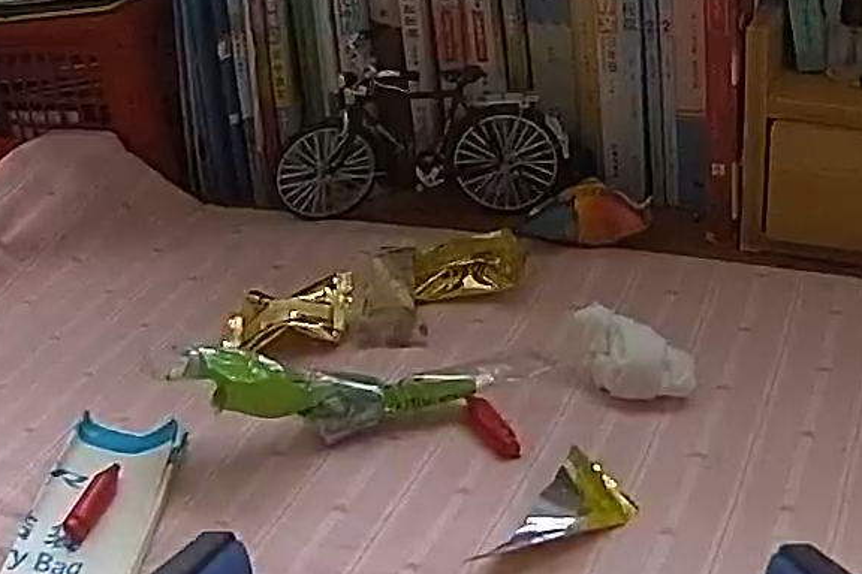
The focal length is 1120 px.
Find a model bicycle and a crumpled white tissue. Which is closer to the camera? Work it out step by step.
Model bicycle: at (421, 150), depth ≈ 69.6 cm
Crumpled white tissue: at (633, 356), depth ≈ 51.4 cm
Compare the depths: 51.4 < 69.6
Closer to the camera: crumpled white tissue
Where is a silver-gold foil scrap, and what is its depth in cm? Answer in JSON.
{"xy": [563, 508], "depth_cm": 45.4}
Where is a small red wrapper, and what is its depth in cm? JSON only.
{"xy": [92, 501], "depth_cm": 46.6}
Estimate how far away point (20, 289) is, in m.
0.641
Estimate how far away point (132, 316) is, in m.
0.613
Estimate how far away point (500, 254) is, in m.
0.597
